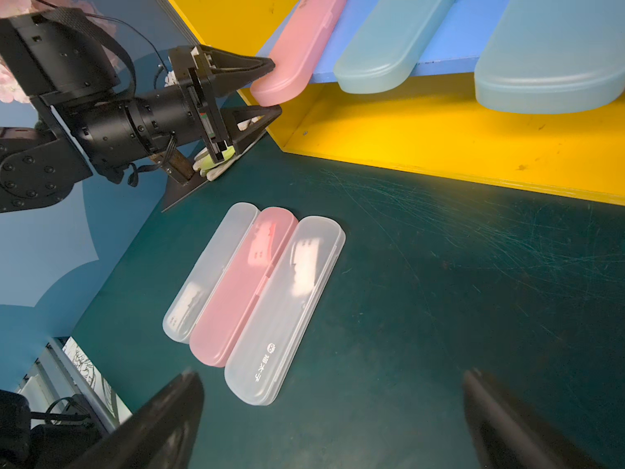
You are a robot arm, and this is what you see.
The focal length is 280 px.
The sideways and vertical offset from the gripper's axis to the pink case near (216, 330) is 14.8 cm left and 18.7 cm down.
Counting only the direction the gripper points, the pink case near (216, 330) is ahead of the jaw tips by 21.2 cm.
